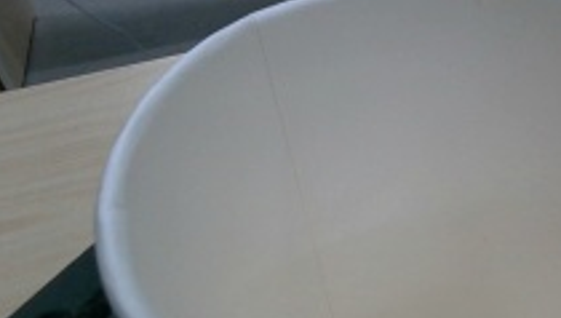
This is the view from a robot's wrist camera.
camera to the white paper cup at (463,244) longer than camera to the surface at (495,100)? Write 1 for yes and 0 for no. Answer: 1
Which sits in front relative to the camera, the surface at (530,65) or the surface at (396,236)? Answer: The surface at (530,65)
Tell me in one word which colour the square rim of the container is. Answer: Curved
How far is the white paper cup at (463,244) to the surface at (466,156)? No need to be exact. Answer: 26 mm
Distance, the surface at (530,65) to the surface at (495,100)? No need to be exact. Answer: 9 mm
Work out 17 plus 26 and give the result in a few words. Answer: Forty-three
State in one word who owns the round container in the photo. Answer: Unknown
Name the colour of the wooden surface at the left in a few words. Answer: Light tan
